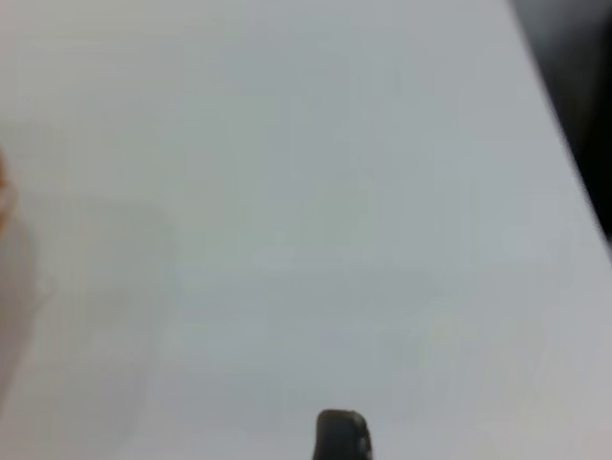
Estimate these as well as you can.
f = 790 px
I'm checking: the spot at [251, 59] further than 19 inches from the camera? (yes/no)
Yes
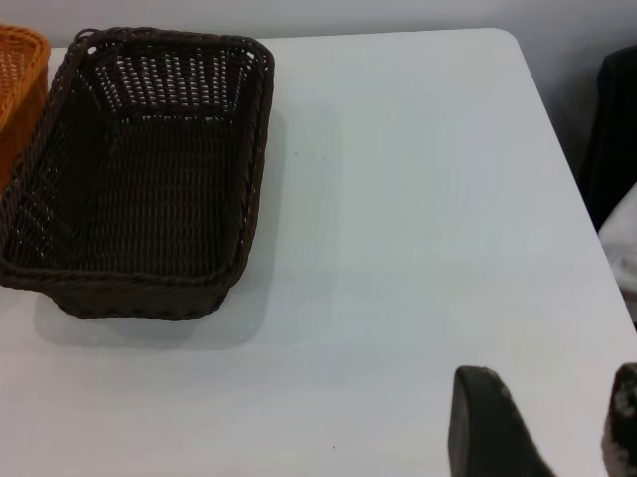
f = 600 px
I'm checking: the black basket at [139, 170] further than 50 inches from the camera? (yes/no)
No
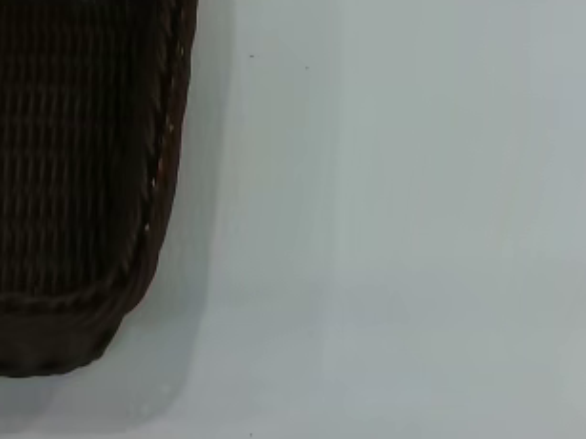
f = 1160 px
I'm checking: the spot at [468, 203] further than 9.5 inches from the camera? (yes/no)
Yes
